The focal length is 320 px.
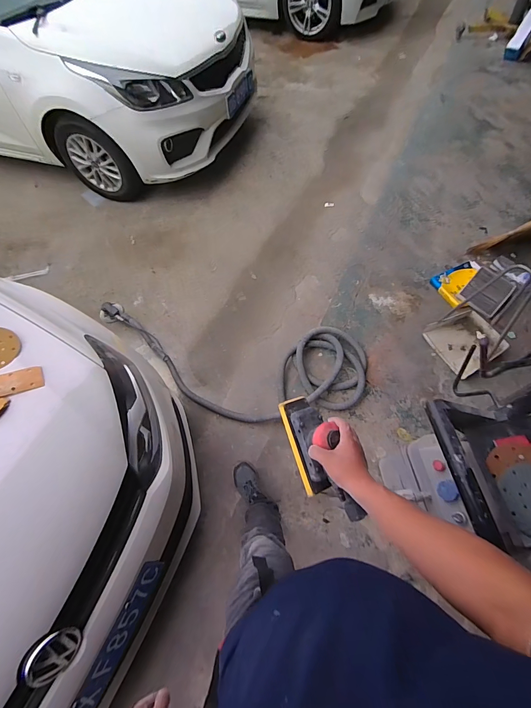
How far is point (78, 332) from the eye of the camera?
1100mm

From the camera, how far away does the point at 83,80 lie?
2.02 meters

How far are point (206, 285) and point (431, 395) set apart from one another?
1.57m

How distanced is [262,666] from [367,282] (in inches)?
74.04

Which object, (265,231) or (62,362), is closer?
(62,362)

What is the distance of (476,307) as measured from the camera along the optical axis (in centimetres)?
169.7

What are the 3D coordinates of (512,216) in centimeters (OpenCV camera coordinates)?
(165.2, -92.1, 214.7)

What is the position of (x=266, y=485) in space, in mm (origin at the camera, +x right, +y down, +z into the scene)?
(5, 592, 1443)

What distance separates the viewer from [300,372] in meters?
1.63

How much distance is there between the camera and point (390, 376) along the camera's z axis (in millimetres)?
1641

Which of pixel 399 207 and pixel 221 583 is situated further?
pixel 399 207

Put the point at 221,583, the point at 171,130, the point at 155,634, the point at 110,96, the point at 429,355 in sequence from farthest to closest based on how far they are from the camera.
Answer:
the point at 171,130, the point at 110,96, the point at 429,355, the point at 221,583, the point at 155,634

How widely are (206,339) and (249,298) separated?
39.0 centimetres

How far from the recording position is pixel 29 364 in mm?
968

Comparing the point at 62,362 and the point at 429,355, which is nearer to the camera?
the point at 62,362

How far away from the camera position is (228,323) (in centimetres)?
205.4

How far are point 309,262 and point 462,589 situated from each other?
1.98m

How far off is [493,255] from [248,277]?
1532mm

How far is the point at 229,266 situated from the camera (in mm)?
2328

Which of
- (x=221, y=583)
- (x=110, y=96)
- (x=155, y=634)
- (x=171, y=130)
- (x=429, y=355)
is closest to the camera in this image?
(x=155, y=634)

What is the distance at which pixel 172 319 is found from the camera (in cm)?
211.5

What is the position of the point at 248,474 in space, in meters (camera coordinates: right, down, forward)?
(-0.071, 0.493, 1.317)

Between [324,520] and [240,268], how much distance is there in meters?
1.67
